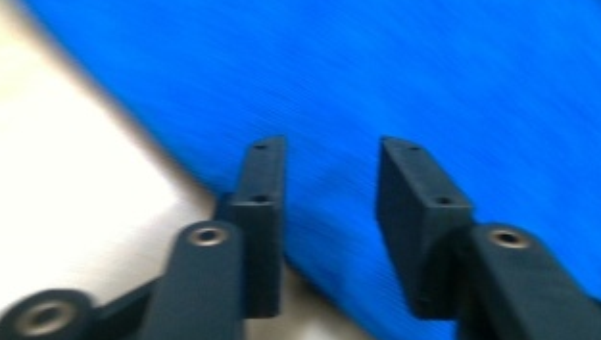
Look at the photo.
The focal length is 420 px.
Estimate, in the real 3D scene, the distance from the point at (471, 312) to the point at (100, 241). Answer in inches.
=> 3.8 in.
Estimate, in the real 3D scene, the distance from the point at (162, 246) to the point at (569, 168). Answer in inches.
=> 7.2 in.
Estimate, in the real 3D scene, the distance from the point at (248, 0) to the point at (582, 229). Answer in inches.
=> 6.8 in.
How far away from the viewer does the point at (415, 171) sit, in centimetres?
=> 8.7 cm.
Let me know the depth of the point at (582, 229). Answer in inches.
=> 7.0 in.
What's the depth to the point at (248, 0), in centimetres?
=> 17.8 cm.
